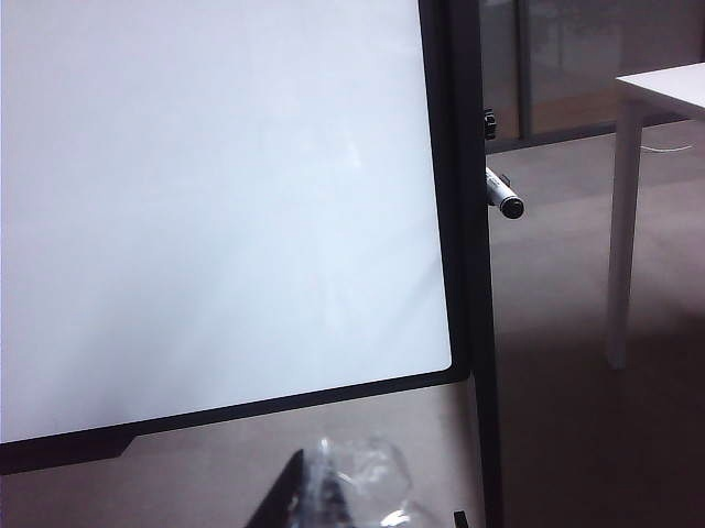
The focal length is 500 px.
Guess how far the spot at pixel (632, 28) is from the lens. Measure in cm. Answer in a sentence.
It's roughly 279.2 cm from the lens.

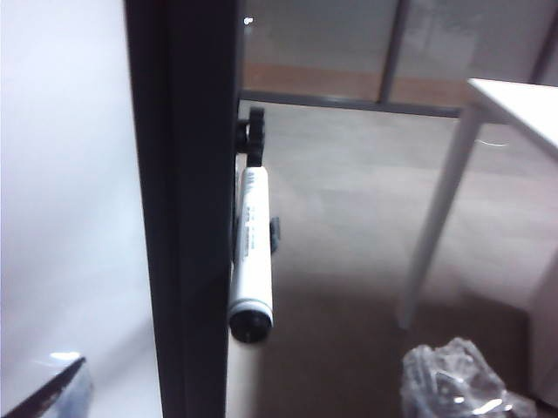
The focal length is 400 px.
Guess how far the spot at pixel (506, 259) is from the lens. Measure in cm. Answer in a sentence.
It's roughly 163.8 cm from the lens.

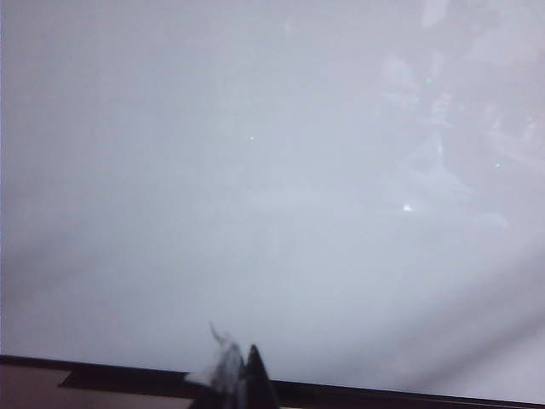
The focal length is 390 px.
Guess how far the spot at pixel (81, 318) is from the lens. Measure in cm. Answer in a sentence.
It's roughly 49.1 cm from the lens.

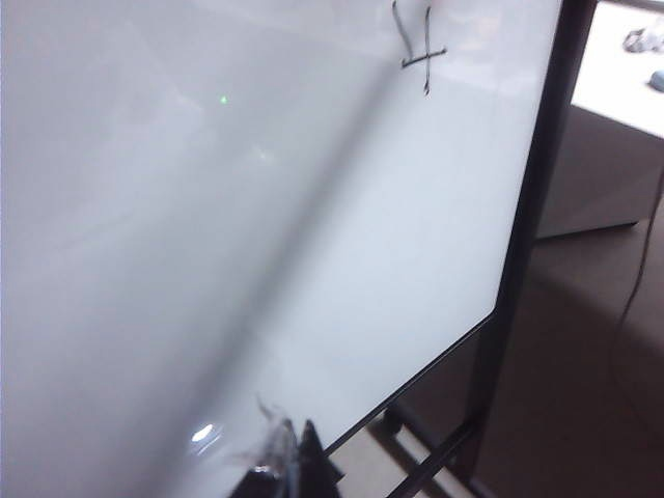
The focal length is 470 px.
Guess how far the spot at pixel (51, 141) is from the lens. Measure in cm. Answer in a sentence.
It's roughly 20.9 cm from the lens.

